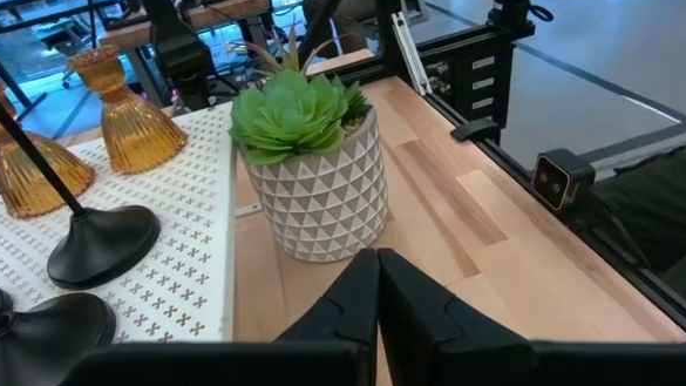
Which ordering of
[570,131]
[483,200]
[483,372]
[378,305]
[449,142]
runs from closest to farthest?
[483,372], [378,305], [483,200], [449,142], [570,131]

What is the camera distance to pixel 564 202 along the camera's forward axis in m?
0.368

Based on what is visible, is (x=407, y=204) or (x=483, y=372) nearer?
(x=483, y=372)

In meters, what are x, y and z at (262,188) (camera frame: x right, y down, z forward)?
(-0.076, -0.004, 0.359)

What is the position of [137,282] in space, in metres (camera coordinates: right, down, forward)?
(-0.122, 0.053, 0.224)

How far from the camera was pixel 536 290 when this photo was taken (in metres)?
0.325

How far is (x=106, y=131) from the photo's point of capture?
334 mm

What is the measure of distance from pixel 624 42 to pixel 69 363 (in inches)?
137.78

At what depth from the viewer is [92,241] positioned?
0.236 meters

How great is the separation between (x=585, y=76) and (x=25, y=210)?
2.892 m

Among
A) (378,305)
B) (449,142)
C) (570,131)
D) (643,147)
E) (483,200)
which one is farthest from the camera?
(570,131)

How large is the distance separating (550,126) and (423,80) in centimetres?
172.4

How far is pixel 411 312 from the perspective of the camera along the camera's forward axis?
0.070 m

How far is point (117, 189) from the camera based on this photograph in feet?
1.060

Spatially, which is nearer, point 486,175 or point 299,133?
point 299,133

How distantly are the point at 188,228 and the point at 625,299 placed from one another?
342 millimetres

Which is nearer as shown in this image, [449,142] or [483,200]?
[483,200]

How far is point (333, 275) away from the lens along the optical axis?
0.388m

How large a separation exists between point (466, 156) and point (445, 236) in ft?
0.500

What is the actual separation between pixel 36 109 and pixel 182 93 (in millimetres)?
4703

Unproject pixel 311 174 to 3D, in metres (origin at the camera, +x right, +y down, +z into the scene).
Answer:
(-0.027, -0.016, 0.330)

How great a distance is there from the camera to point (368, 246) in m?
0.410

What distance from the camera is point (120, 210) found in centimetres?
26.3
